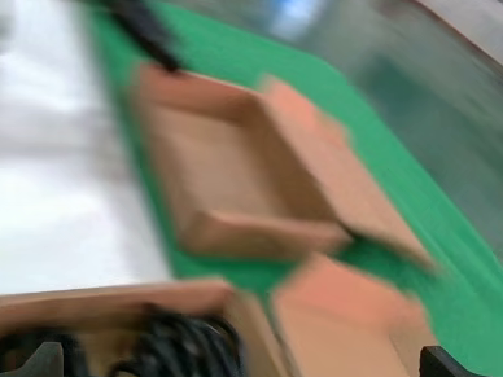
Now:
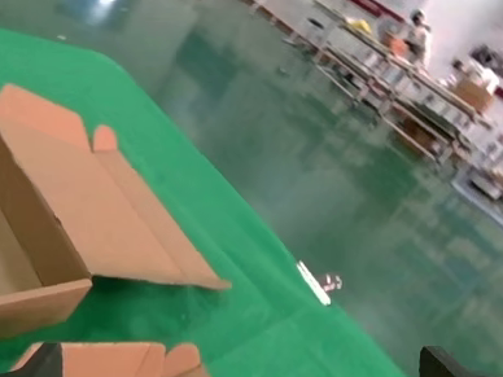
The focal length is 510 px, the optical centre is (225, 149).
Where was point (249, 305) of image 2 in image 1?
[462, 292]
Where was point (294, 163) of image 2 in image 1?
[482, 196]
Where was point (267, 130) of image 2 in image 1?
[454, 157]
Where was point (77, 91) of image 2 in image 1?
[309, 90]
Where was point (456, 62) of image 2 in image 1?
out of view
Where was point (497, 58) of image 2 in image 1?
out of view
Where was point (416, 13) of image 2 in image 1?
out of view
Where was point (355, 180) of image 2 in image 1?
out of view
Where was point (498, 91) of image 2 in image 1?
out of view
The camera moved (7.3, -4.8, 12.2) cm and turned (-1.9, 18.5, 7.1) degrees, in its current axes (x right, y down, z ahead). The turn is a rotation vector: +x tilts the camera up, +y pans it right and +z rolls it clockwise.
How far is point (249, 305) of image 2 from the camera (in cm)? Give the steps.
Same point in image 1: (462, 292)
Lens distortion: small
Without the rotation = (462, 292) rotated by (1.9, -18.5, -7.1) degrees = (295, 244)
Parallax in y = 244 - 305 = -61 px
Pixels from centre = 244 - 149 = 95 px
Depth = (focal length × move down - pixels from centre × move ahead) / parallax = (510 × (-4.8) - 95 × 12.2) / (-61) = (-2448 - 1159) / (-61) = -3607 / (-61) = 59.1 cm
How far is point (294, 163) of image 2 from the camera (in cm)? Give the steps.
Same point in image 1: (482, 196)
Lens distortion: small
Without the rotation = (482, 196) rotated by (1.9, -18.5, -7.1) degrees = (301, 156)
Parallax in x = 301 - 294 = 7 px, too small to triangulate
Depth by eye ≈ 324.7 cm
